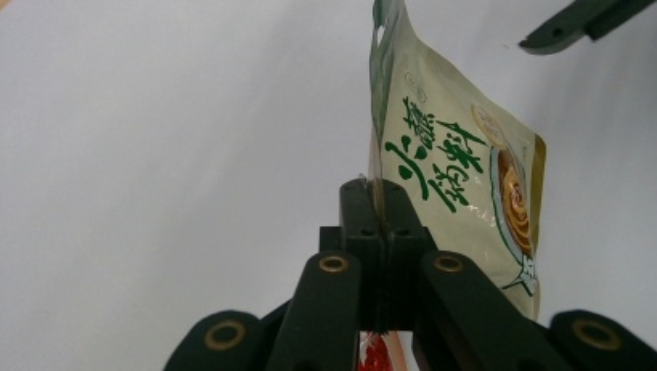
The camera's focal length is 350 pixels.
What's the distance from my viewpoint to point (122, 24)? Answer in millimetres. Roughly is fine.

About 259mm.

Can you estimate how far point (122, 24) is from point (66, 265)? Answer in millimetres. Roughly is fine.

I get 175mm.

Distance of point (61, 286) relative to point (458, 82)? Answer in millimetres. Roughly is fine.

It comes to 240mm.

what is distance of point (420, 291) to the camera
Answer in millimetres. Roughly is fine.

Somewhere near 73mm.

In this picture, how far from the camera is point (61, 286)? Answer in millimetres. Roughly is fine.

The depth is 194mm.

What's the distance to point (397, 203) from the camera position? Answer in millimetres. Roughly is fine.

Approximately 97mm.

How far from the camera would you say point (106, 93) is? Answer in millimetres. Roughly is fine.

Close to 238mm.

